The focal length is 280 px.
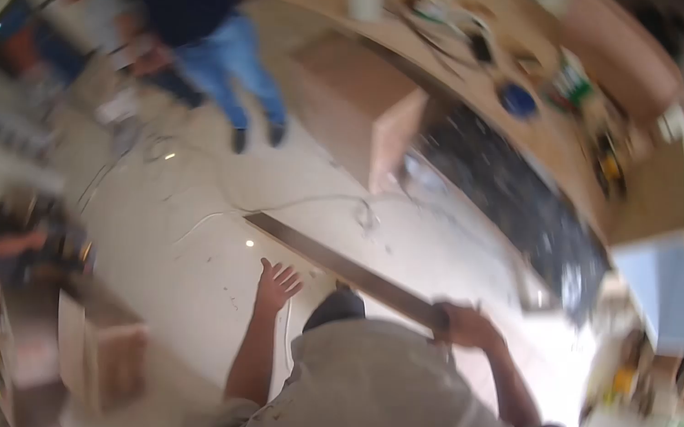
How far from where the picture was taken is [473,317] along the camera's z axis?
1.408 feet

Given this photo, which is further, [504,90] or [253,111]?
[253,111]

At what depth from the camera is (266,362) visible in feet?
1.536

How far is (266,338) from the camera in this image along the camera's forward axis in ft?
1.678

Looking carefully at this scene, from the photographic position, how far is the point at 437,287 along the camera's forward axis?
1.429m

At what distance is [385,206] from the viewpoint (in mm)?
1547

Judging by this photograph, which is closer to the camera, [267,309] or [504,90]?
[267,309]

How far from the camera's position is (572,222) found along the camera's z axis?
0.994 m

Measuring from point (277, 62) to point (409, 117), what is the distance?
2.298ft

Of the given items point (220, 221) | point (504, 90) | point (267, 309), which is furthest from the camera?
point (220, 221)

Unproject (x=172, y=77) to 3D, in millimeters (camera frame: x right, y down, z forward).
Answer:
(-1061, -899, 1389)

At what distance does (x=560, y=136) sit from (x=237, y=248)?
165.6 centimetres

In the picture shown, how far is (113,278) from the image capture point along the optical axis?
4.702ft

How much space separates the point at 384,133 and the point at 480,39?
601 mm

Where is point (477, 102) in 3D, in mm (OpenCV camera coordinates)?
(468, -397, 840)

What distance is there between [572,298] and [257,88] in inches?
76.78

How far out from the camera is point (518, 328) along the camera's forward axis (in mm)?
1325

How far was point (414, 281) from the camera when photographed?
4.763ft

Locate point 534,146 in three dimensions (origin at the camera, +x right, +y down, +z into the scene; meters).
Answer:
(0.677, -0.257, 0.802)

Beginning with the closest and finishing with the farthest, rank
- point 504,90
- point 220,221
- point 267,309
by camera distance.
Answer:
point 267,309 < point 504,90 < point 220,221

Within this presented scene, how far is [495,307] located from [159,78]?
254.8cm

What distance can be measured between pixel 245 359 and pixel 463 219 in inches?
52.45

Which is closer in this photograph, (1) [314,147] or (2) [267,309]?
(2) [267,309]
